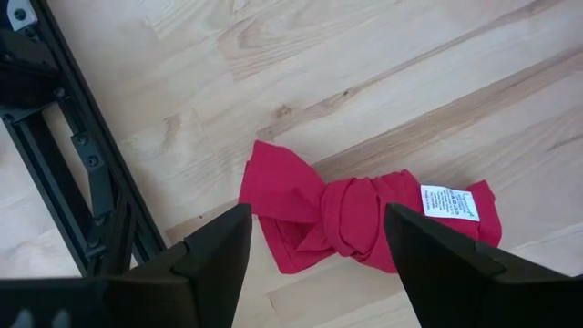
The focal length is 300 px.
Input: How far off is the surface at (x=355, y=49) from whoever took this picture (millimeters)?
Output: I'd say 254 mm.
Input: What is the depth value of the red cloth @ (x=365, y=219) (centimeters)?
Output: It's roughly 21.9 cm from the lens.
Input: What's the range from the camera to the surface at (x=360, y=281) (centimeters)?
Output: It's about 27.4 cm away.
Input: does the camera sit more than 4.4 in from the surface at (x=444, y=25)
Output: yes
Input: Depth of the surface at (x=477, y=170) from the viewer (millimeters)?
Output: Maybe 256 mm.
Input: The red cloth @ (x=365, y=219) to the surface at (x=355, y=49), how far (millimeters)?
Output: Estimated: 144 mm.
